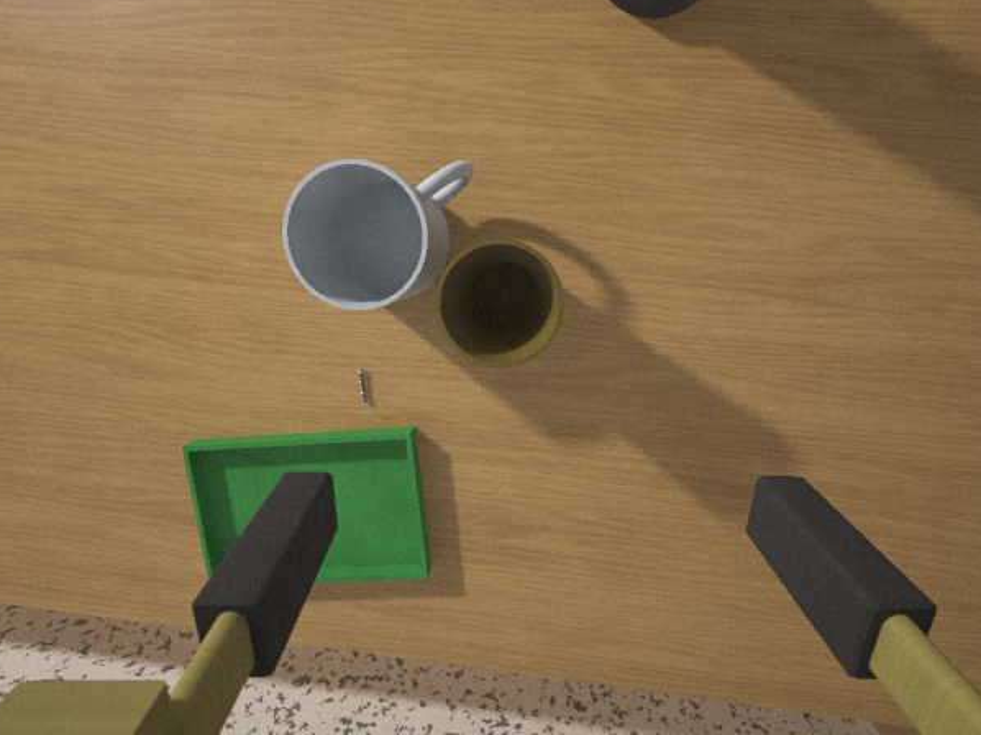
**Where does the surface at (950, 363) sit laterally compared with the fingertips? Report lengths in mm.**
right by 323 mm

**my fingertips and the mug located at (369, 232): how far apart? Report lengths in mm.**
approximately 316 mm

**In this picture, the tray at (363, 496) is left of the gripper or right?**
left

**What move in the plane normal to the approach direction makes the tool tip face the surface at (256, 91) head-on? Report lengths in mm.**
left by 181 mm and up by 116 mm

**how much left or right till im lined up with the cup located at (499, 302)
Report lengths in mm.**
left by 4 mm

**How far should I advance the hand so its fingertips are level with the tray? Report lengths in mm.**
approximately 269 mm

**gripper to the surface at (456, 378): go left or go right?**
left

**Estimate how much forward motion is left before the fingertips come level with the cup located at (499, 302). Report lengths in mm.**
approximately 283 mm

